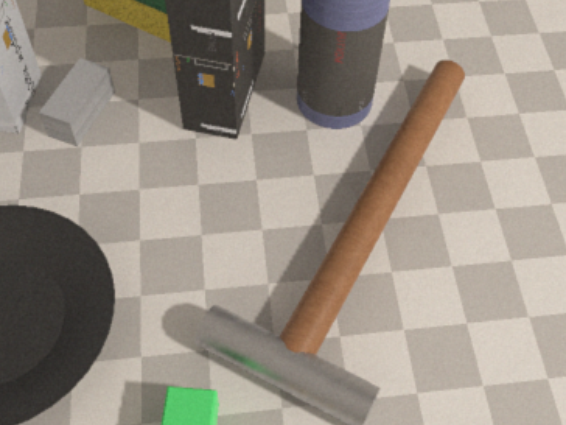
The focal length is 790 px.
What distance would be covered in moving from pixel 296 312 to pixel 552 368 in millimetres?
162

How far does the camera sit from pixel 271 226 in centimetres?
53.8

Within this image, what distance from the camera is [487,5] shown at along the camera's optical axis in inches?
25.83

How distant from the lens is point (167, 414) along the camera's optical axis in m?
0.44

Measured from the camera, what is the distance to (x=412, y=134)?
550 millimetres

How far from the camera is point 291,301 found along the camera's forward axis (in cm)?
50.9

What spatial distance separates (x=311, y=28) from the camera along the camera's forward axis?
0.51 m

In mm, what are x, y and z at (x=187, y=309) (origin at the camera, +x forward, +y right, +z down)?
(506, -60, 61)

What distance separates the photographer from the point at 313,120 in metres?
0.58

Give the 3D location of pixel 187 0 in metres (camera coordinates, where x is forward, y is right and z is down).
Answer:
(0.468, -0.057, -0.127)

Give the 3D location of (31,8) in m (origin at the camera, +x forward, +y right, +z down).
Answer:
(0.643, -0.205, -0.167)

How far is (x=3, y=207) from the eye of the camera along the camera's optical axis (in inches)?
20.55

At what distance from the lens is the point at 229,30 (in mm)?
481
